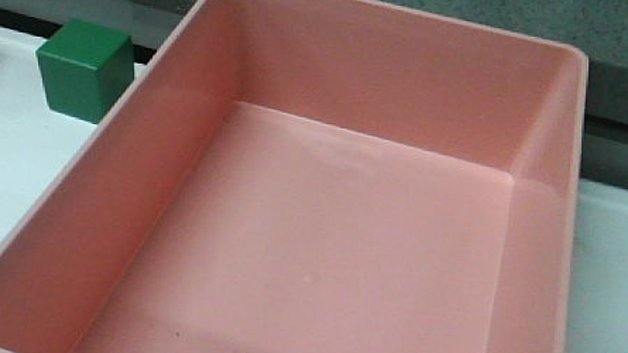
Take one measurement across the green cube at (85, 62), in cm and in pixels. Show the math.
Physical size ≈ 6.8 cm
Endpoints: (69, 115), (97, 24)
Size in pixels = √((97 - 69)² + (115 - 24)²) = 95 px
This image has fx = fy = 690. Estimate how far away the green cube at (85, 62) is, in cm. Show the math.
Distance from the camera = focal length · physical size / size in pixels = 690 · 6.8 / 95 = 49.4 cm
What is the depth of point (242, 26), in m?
0.488
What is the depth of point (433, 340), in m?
0.406
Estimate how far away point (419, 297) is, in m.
0.427
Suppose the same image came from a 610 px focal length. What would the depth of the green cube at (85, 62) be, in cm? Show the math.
Distance from the camera = focal length · physical size / size in pixels = 610 · 6.8 / 95 = 43.7 cm
